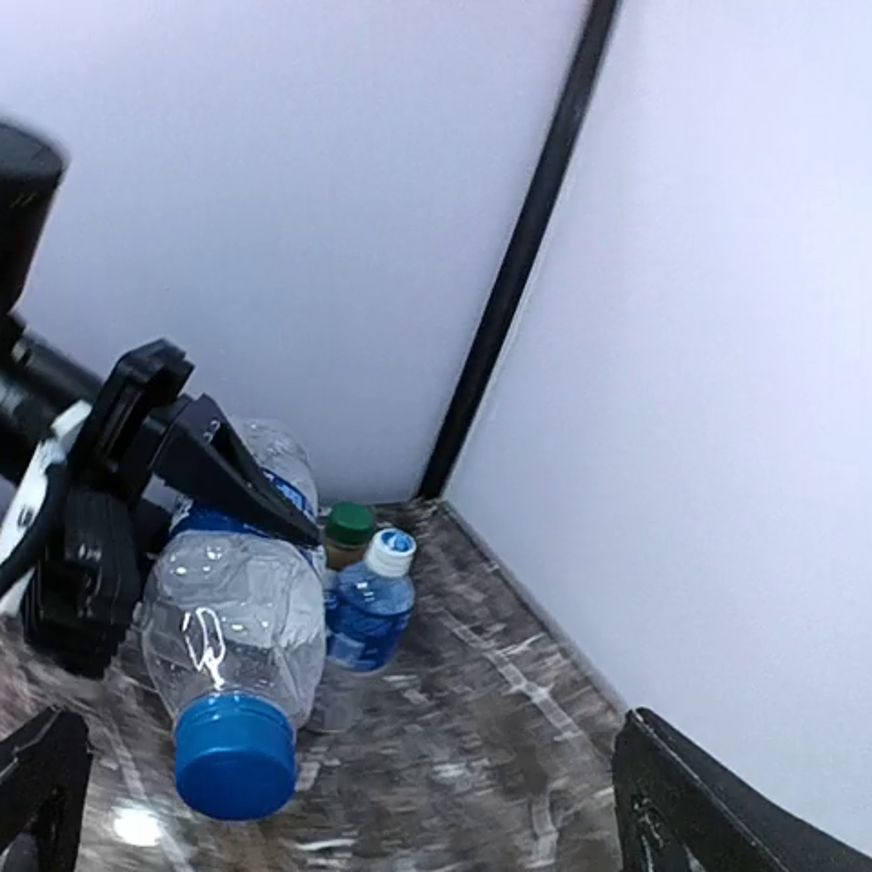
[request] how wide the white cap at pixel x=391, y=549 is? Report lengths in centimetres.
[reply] 3.3 cm
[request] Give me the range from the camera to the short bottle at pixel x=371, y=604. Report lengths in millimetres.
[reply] 448 mm
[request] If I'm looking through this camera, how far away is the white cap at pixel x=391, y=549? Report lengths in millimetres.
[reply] 447 mm
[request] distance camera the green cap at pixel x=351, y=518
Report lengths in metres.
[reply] 0.524 m
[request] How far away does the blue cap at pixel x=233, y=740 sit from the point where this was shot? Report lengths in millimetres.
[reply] 130 mm
